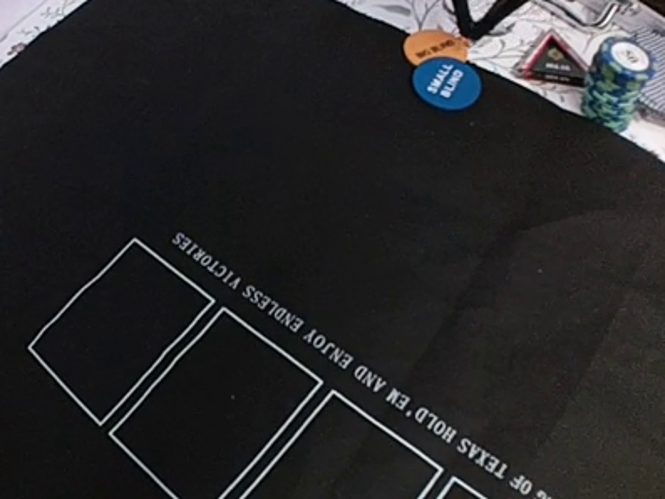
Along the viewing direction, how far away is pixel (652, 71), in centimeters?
32
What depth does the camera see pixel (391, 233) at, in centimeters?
33
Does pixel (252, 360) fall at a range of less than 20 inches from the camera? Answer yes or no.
Yes.
